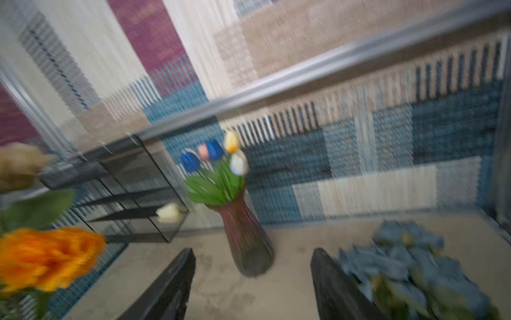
Of the vase and the orange bloom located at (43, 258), is the orange bloom the one that isn't nearer the camera?
Answer:
No
Knock the vase into the orange bloom: which way does the orange bloom go on camera, left or right?
Answer:
Left
After a horizontal flip of the picture, which one should I tell a viewer is the rightmost, the orange bloom or the vase?
Answer:
The orange bloom
